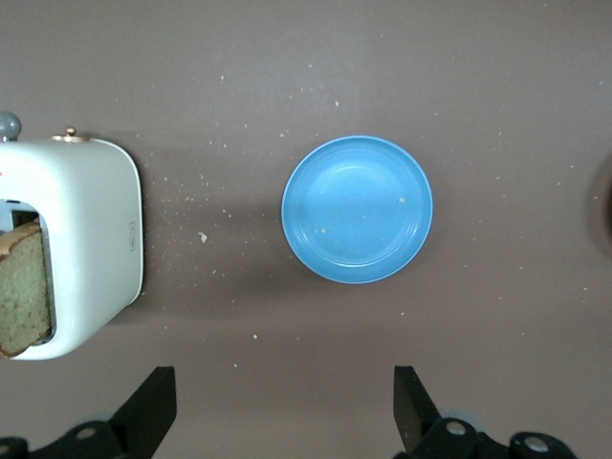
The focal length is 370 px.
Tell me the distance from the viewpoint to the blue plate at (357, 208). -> 504 mm
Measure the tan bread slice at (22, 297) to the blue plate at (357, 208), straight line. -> 378 mm
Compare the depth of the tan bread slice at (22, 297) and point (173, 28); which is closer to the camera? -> the tan bread slice at (22, 297)
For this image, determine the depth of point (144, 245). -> 516 mm
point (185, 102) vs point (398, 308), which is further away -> point (398, 308)
